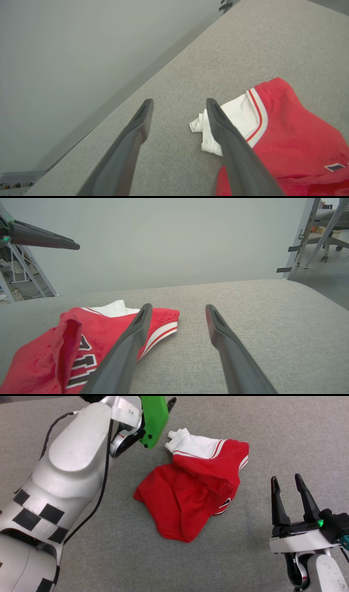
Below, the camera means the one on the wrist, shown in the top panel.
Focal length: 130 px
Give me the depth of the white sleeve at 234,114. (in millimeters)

227

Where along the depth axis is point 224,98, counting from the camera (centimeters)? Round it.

25

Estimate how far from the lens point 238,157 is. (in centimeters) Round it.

6

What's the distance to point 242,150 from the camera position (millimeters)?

62

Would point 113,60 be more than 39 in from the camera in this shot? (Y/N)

N

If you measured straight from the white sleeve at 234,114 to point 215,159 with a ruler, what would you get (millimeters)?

80

